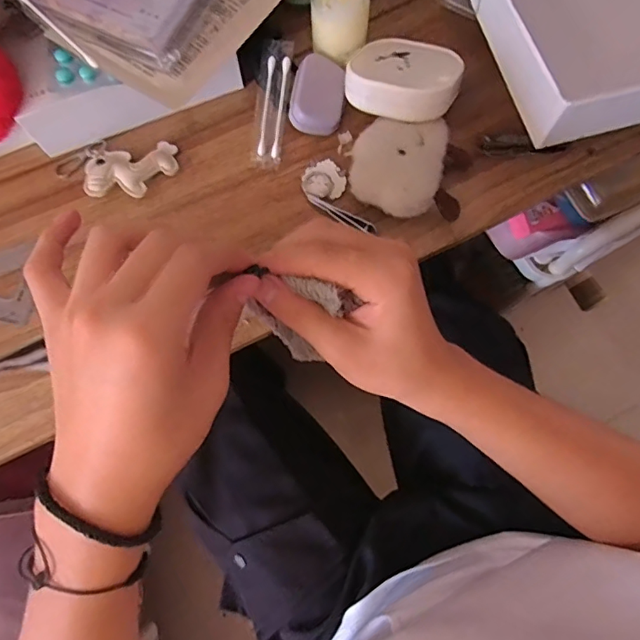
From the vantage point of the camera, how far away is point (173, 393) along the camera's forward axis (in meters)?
0.21

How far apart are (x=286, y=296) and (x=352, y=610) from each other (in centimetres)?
34.2

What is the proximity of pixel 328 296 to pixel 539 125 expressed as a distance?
0.611 ft

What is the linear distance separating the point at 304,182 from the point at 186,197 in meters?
0.09

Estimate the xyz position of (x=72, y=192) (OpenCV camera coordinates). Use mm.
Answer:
(-193, -100, 392)

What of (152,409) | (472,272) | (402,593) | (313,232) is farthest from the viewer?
(472,272)

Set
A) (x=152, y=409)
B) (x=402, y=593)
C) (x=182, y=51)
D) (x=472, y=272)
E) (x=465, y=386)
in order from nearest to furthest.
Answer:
(x=152, y=409)
(x=465, y=386)
(x=182, y=51)
(x=402, y=593)
(x=472, y=272)

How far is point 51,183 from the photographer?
393mm

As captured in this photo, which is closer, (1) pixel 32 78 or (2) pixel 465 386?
(2) pixel 465 386

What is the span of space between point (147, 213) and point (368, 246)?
0.20m

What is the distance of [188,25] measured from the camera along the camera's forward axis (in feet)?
1.15

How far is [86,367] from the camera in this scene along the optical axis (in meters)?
0.21

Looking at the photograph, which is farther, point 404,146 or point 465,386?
point 404,146

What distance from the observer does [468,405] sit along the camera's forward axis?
0.29 meters

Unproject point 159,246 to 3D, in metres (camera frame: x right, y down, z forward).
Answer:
(-0.071, -0.033, 0.223)

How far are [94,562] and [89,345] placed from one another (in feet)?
0.33

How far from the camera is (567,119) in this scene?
0.30 meters

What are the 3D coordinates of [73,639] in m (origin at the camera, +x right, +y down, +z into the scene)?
(-0.116, 0.150, 0.235)

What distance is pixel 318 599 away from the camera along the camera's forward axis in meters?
0.47

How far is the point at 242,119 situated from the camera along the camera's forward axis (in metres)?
0.40

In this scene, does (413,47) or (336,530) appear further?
(336,530)

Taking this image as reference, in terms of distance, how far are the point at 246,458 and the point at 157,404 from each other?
30.2cm

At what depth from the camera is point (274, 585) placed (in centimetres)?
47.5
